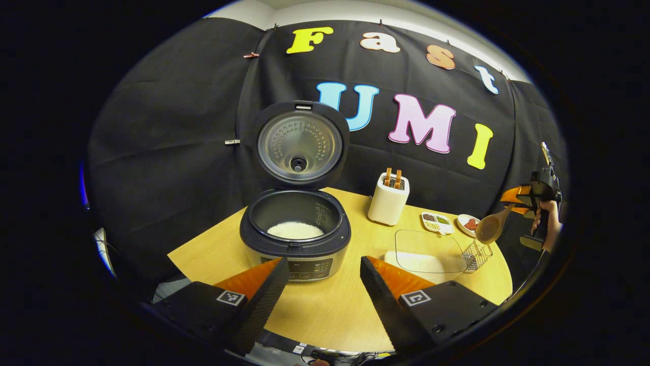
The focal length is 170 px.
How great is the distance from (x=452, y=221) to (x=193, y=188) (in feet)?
4.40

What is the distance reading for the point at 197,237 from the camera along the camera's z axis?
0.36m

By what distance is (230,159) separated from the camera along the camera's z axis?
2.900 feet

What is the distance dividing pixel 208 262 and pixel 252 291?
363 millimetres

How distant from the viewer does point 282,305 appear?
0.775ft

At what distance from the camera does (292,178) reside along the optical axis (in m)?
0.42

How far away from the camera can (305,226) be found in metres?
0.45

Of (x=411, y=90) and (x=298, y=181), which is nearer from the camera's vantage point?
(x=298, y=181)

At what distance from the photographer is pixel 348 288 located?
0.30 m

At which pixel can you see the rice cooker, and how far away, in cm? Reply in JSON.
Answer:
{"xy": [295, 224], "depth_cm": 44.6}

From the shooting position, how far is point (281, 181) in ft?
1.36

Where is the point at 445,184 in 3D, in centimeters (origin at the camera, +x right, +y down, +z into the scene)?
(63.8, -1.2, 69.1)

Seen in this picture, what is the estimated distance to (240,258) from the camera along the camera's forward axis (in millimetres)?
343

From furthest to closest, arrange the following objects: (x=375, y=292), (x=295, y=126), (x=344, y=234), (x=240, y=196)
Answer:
(x=240, y=196)
(x=295, y=126)
(x=344, y=234)
(x=375, y=292)

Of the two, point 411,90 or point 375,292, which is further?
point 411,90

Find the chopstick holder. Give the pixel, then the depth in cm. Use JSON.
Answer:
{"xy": [388, 198], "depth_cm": 52.6}

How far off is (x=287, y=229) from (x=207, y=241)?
0.852ft

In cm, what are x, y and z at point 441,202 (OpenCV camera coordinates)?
(63.3, 9.8, 72.3)

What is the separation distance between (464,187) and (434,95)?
23.10 inches
